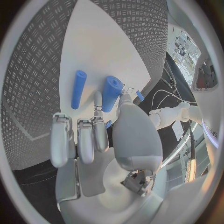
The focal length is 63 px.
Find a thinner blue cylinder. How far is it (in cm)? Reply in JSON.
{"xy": [78, 88], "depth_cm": 7.2}
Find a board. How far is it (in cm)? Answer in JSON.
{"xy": [92, 42], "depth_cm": 5.4}
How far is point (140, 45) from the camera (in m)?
0.095
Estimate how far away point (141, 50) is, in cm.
10.6
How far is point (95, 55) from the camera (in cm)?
6.8
